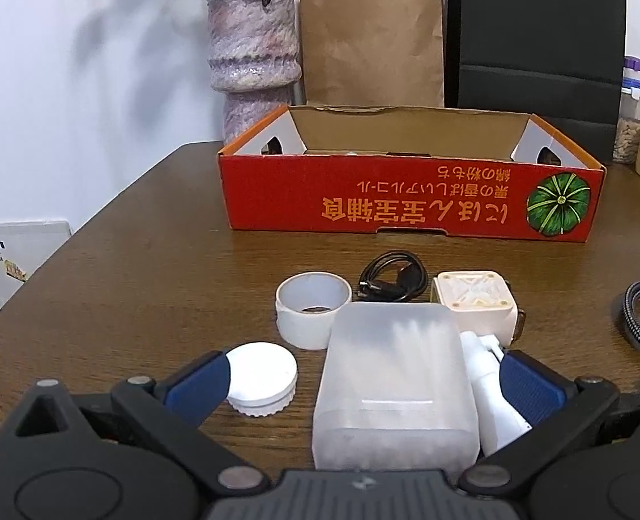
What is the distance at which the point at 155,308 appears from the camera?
288mm

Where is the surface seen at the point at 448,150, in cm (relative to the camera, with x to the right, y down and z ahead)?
(16.9, -14.6, 53.2)

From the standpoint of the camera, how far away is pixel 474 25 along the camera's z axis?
1.549 ft

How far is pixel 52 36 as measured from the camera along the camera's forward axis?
629mm

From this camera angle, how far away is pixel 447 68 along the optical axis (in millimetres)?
561

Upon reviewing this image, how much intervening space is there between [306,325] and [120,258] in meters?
0.21

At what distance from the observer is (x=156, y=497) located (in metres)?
0.05

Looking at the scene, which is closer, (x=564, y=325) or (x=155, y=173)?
(x=564, y=325)

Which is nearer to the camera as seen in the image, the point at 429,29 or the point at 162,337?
the point at 162,337

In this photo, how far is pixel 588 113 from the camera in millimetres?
498

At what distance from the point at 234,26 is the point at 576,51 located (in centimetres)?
47.5

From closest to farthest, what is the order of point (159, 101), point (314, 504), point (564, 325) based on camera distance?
point (314, 504) → point (564, 325) → point (159, 101)

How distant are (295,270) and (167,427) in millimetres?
249

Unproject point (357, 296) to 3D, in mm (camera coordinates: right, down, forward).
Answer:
(24, 24, 272)

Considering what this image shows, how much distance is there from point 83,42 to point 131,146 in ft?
0.77

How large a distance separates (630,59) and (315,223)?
21.58 inches

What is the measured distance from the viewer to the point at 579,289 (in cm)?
27.4

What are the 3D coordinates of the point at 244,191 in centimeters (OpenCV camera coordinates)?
(-6.6, -5.9, 36.0)

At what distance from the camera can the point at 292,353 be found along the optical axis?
0.24 meters

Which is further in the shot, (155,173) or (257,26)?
(155,173)

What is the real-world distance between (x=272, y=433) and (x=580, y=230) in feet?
1.00

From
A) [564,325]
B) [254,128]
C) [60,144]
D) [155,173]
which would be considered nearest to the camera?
[564,325]

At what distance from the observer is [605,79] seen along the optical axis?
46.7 centimetres
